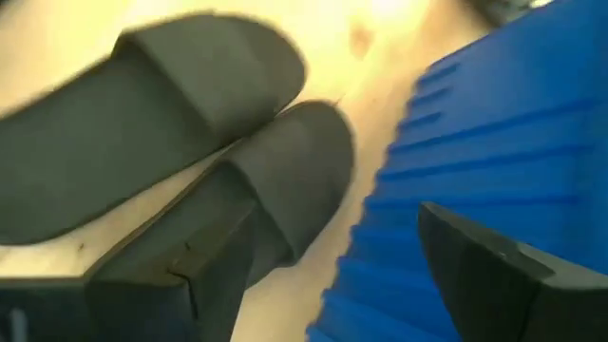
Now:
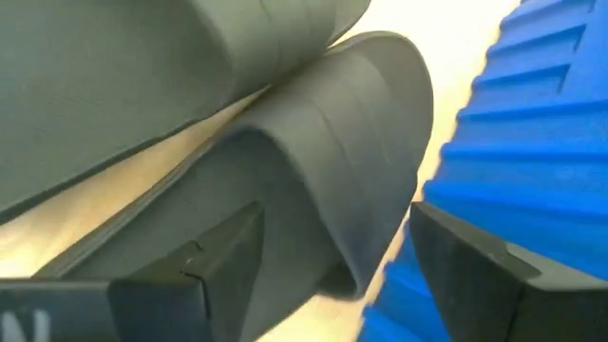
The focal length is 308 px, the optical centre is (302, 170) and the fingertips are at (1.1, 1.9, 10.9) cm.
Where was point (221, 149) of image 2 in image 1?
[210, 177]
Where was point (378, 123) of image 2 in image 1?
[308, 157]
